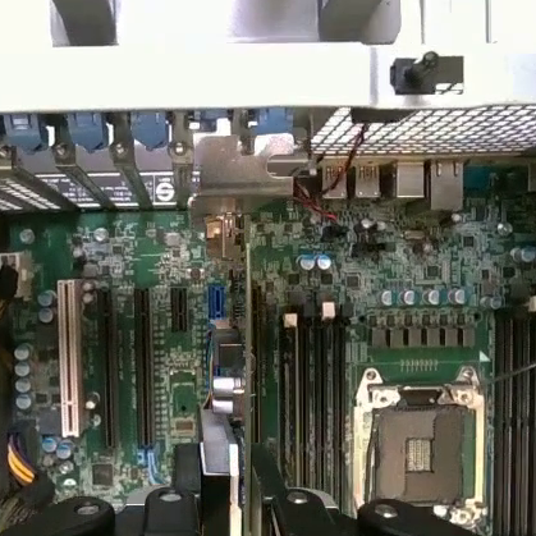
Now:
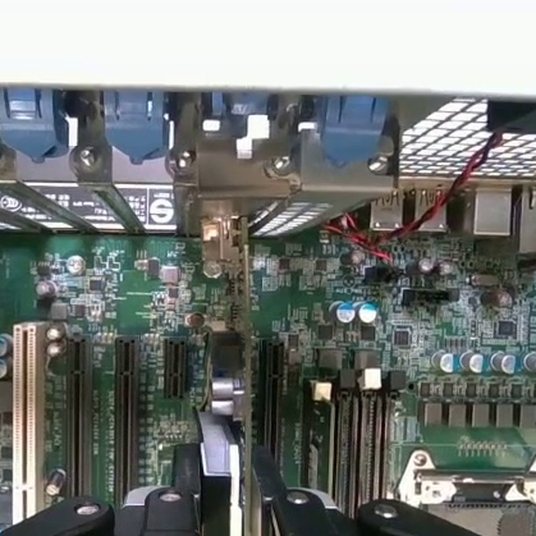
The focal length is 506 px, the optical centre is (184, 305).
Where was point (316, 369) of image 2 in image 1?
[288, 307]
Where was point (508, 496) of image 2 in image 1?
[440, 401]
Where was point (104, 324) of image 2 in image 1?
[124, 279]
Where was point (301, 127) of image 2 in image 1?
[250, 124]
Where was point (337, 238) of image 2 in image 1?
[299, 206]
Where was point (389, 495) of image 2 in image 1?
[348, 405]
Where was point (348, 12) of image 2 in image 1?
[254, 68]
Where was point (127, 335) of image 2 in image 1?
[142, 286]
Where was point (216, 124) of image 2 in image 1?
[197, 125]
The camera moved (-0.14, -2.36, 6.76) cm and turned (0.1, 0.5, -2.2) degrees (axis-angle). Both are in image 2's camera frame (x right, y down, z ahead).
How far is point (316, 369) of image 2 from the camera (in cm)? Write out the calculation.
Match in image 1: (288, 307)
Lens distortion: small
Without the rotation = (288, 307) rotated by (-0.1, -0.5, 2.2) degrees = (283, 312)
Shift in y = 312 − 369 = -57 px
Pixels from centre = 312 − 305 = 7 px
Depth = (focal length × move down − pixels from centre × move ahead) / shift = (506 × (-2.36) − 7 × 6.76) / (-57) = (-1194.16 − 47.32) / (-57) = -1241.48 / (-57) = 21.8 cm
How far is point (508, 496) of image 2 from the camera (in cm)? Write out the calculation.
Match in image 1: (440, 401)
Lens distortion: small
Without the rotation = (440, 401) rotated by (-0.1, -0.5, 2.2) degrees = (431, 411)
Shift in y = 411 − 496 = -85 px
Pixels from centre = 411 − 305 = 106 px
Depth = (focal length × move down − pixels from centre × move ahead) / shift = (506 × (-2.36) − 106 × 6.76) / (-85) = (-1194.16 − 716.56) / (-85) = -1910.72 / (-85) = 22.5 cm
